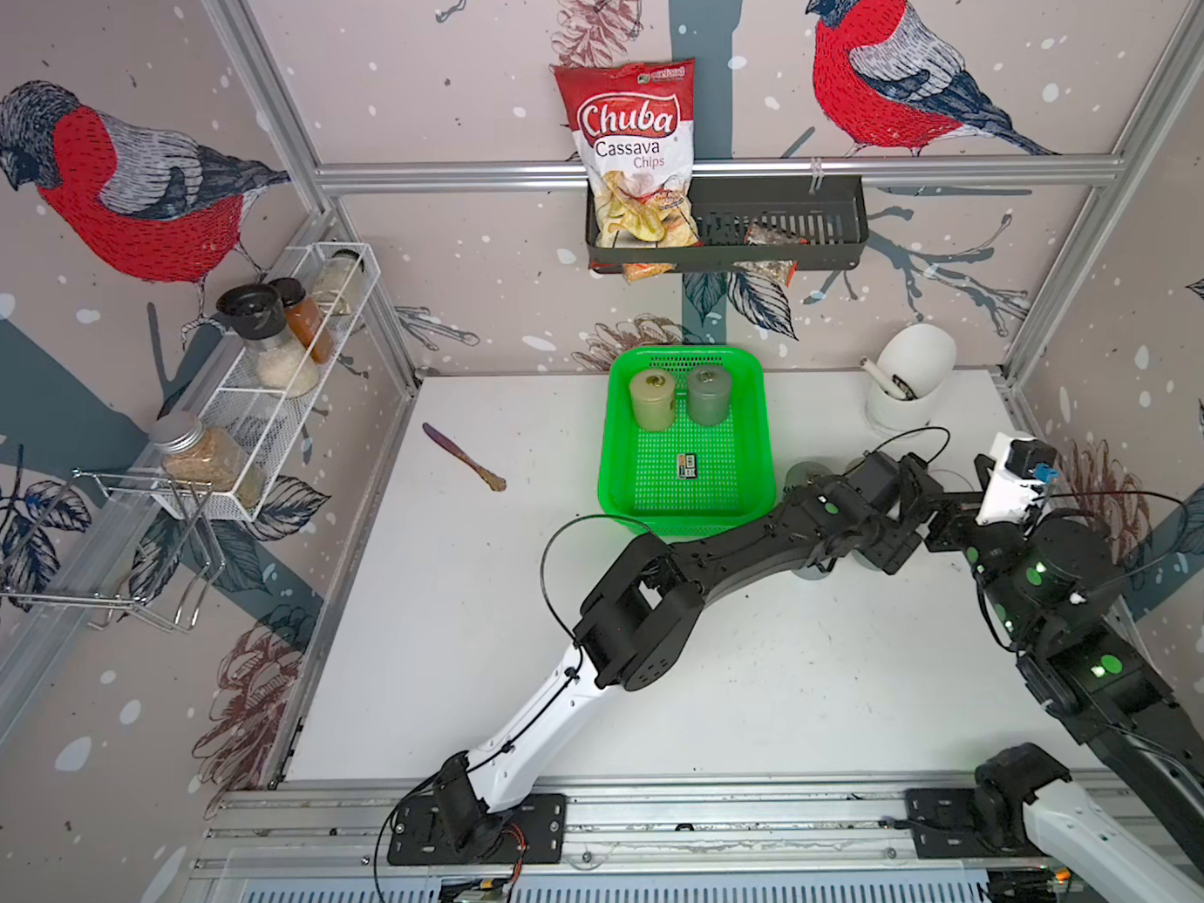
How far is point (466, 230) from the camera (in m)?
1.050
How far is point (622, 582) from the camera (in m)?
0.598
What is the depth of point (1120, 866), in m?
0.550
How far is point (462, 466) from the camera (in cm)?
109.7
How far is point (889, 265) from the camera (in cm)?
112.4
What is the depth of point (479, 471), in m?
1.085
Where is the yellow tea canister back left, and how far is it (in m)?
(653, 390), 1.085 m
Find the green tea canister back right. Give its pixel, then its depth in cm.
(707, 384), 108.6 cm
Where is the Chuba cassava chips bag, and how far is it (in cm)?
(637, 169), 85.1 cm
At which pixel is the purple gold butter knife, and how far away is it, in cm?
(496, 483), 106.6 cm
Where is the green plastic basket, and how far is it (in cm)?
(687, 448), 110.7 cm
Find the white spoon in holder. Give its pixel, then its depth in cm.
(893, 389), 106.4 cm
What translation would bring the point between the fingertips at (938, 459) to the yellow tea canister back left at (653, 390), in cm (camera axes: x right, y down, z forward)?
-33.4, -9.9, 37.8
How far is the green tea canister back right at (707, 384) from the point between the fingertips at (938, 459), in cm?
46.2
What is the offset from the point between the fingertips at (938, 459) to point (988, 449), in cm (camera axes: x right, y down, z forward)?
0.7, -1.5, -9.9
